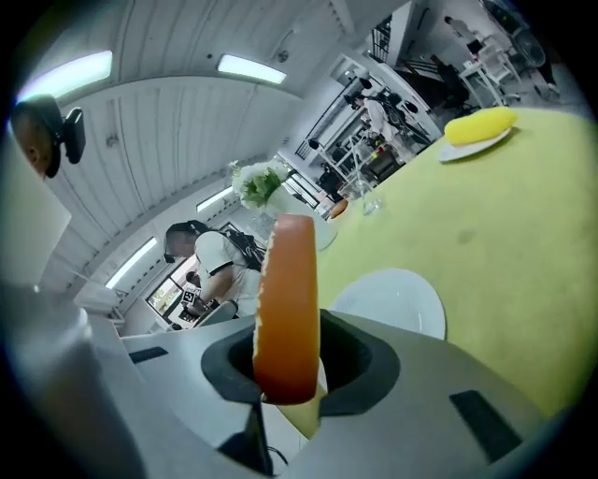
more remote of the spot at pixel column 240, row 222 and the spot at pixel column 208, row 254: the spot at pixel column 240, row 222
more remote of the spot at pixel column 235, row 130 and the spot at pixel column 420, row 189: the spot at pixel column 235, row 130
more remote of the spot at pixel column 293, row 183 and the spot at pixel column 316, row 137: the spot at pixel column 293, row 183
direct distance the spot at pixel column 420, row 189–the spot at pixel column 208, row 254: 0.94 m
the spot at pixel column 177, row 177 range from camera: 1.81 m
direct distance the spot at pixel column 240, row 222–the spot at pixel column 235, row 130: 2.94 m
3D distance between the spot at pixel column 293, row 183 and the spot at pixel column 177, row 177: 5.29 m
